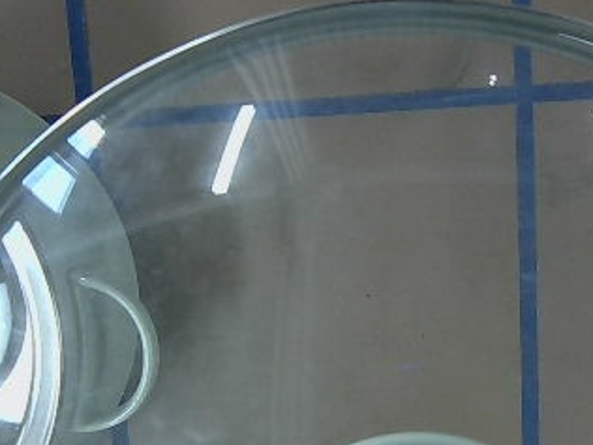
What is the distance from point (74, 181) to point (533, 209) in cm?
31.5

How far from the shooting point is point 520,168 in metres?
0.457

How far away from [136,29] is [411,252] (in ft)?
0.638

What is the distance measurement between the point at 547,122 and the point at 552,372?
149mm

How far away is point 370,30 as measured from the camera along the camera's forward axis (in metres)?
0.193

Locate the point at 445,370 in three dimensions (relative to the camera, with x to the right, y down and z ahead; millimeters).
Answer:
(86, 86, 494)

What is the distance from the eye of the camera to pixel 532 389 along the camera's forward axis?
492 millimetres

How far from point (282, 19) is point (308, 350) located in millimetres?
256

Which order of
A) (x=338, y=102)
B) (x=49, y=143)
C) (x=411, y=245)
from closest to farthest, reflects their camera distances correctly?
(x=49, y=143) → (x=338, y=102) → (x=411, y=245)

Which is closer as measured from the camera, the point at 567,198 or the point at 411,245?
the point at 567,198

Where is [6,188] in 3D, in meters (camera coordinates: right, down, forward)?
(-0.063, -0.007, 0.195)

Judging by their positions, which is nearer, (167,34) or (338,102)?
(338,102)

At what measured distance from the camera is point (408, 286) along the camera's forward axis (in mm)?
488

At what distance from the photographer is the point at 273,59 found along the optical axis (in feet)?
0.650

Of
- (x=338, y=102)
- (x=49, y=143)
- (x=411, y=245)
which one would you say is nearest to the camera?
(x=49, y=143)

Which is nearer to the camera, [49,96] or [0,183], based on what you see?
[0,183]

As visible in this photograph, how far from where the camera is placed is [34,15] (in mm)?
494

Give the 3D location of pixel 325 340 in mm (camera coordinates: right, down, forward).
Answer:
(14, 57, 415)

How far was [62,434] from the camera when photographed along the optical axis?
1.096 ft

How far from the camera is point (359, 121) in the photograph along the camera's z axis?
0.449m

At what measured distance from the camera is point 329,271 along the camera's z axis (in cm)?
42.4

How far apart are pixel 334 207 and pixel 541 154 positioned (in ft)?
0.369

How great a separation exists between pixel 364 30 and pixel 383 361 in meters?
0.322
